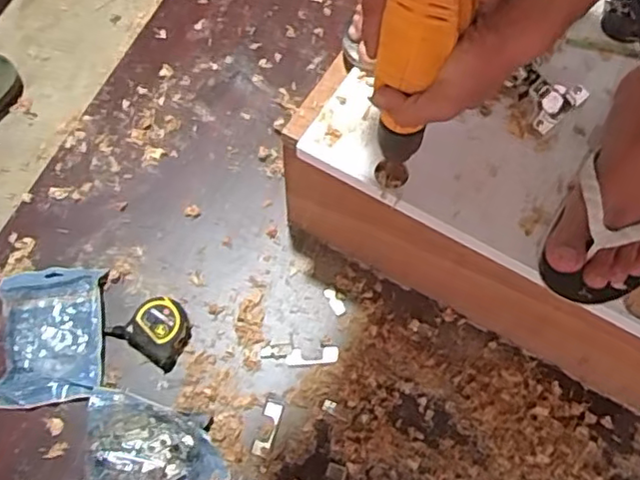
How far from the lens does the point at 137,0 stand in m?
1.04

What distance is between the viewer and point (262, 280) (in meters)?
0.82

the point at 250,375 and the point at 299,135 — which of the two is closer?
the point at 299,135

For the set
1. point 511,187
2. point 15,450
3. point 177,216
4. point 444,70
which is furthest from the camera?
point 177,216

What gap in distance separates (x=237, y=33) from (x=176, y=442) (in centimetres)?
64.2

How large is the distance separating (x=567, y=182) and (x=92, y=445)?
584 millimetres

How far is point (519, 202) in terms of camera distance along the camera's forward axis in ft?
2.00

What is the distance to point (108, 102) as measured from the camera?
927 millimetres

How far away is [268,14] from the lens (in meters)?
1.02

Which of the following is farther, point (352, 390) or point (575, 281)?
point (352, 390)

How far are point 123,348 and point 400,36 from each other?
541mm

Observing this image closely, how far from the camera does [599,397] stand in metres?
0.76

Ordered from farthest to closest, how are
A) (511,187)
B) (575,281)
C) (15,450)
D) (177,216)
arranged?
(177,216), (15,450), (511,187), (575,281)

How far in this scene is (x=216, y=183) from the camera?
0.88 meters

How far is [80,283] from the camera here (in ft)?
2.56

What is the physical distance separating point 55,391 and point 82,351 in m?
0.06

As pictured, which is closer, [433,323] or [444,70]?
[444,70]

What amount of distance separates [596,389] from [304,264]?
40.3 centimetres

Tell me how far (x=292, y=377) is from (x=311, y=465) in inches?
4.13

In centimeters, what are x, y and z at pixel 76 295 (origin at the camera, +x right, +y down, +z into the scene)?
(-30.3, 7.0, 76.8)

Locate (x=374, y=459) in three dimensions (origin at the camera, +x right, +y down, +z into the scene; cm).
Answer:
(6.4, 25.6, 71.6)

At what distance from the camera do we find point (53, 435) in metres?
0.72

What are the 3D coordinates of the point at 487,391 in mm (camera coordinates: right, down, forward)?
(206, 186, 751)
